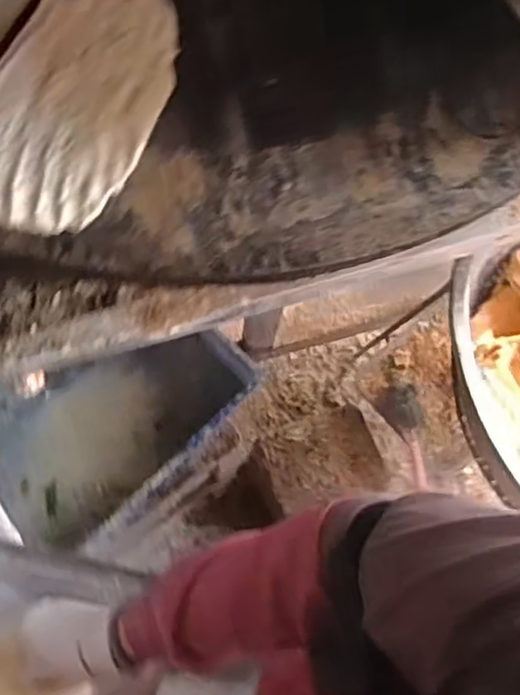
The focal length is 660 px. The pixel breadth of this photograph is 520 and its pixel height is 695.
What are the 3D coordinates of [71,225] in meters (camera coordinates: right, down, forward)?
(-0.164, -0.105, 0.574)

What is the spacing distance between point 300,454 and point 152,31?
84.2 centimetres

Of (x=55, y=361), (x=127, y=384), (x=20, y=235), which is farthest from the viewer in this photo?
(x=127, y=384)

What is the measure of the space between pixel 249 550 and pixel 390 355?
94.1 centimetres

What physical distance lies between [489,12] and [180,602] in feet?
1.87

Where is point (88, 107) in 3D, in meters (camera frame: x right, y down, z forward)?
(-0.152, -0.210, 0.590)

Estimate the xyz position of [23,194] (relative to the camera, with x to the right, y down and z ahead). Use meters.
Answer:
(-0.204, -0.131, 0.570)

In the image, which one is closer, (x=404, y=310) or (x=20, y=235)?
(x=20, y=235)

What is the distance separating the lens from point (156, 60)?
1.982 ft

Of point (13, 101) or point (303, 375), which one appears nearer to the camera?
point (13, 101)

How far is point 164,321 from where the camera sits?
0.63 metres

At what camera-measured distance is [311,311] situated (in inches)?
62.34

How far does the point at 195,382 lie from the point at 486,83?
0.57 meters

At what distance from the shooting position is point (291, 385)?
151.6cm

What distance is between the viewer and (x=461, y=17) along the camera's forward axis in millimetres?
637

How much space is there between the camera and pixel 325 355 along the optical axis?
5.128 ft

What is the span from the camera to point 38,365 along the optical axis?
619mm

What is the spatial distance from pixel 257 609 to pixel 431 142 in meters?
0.45

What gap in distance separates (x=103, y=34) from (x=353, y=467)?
2.933 ft

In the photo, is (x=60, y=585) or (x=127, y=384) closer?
(x=60, y=585)

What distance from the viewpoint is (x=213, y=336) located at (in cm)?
96.1

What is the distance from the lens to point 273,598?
0.40m

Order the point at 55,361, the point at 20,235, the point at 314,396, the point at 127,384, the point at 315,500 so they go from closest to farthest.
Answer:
the point at 20,235 → the point at 55,361 → the point at 127,384 → the point at 315,500 → the point at 314,396
